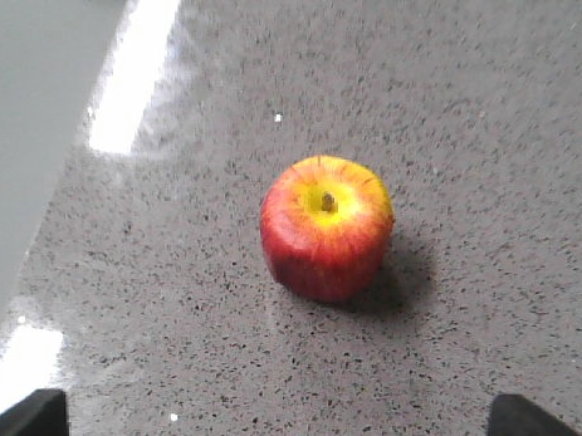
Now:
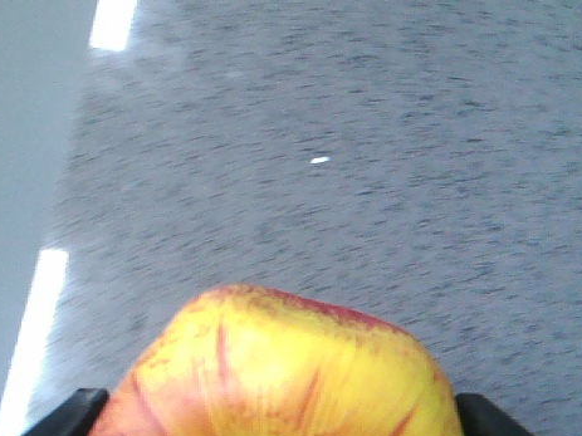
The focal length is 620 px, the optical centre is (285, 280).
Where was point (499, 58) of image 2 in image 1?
[418, 54]
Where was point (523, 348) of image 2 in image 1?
[429, 244]
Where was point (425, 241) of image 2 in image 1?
hidden
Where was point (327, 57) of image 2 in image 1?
[288, 52]
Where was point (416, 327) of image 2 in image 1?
hidden
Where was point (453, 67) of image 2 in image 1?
[383, 59]
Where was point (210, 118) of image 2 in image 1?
[197, 91]
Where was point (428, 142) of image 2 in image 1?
[361, 108]
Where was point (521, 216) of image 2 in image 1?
[430, 157]
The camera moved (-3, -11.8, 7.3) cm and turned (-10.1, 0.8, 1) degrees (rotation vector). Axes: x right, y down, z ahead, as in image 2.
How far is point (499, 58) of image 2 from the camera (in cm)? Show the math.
Same point in image 1: (418, 54)
Lens distortion: small
Without the rotation = (418, 54) rotated by (10.1, -0.8, -1) degrees = (415, -81)
Shift in y = -81 - 58 = -139 px
Pixels from centre = -81 - 280 = -361 px
Depth = (focal length · move down - pixels from centre · move ahead) / shift = (620 · (-11.8) - (-361) · 7.3) / (-139) = (-7316 - (-2635.3)) / (-139) = -4680.7 / (-139) = 33.7 cm
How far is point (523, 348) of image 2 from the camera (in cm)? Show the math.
Same point in image 1: (429, 244)
Lens distortion: small
Without the rotation = (429, 244) rotated by (10.1, -0.8, -1) degrees = (422, 130)
Shift in y = 130 - 348 = -218 px
Pixels from centre = 130 - 280 = -150 px
Depth = (focal length · move down - pixels from centre · move ahead) / shift = (620 · (-11.8) - (-150) · 7.3) / (-218) = (-7316 - (-1095)) / (-218) = -6221 / (-218) = 28.5 cm
